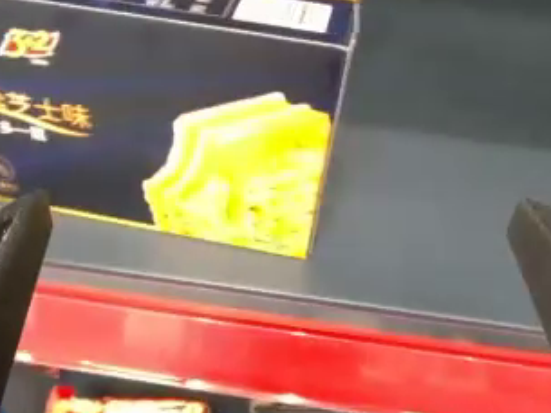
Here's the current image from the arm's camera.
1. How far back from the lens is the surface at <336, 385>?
~25.1 cm.
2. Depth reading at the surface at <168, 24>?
~19.6 cm.
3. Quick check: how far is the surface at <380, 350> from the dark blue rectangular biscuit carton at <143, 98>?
~13.7 cm.
